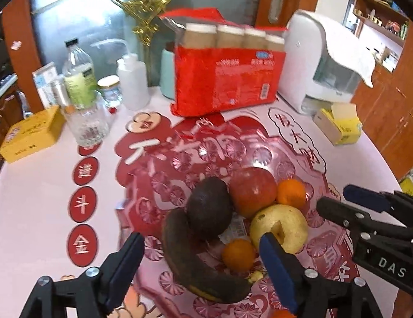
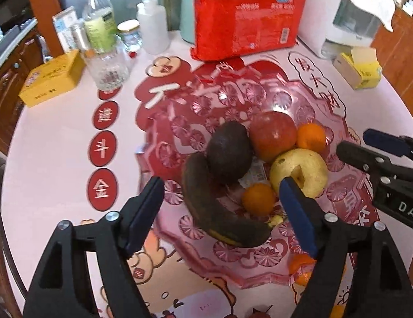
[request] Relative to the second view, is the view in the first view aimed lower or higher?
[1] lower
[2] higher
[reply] 2
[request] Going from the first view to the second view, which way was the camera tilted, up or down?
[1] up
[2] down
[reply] 2
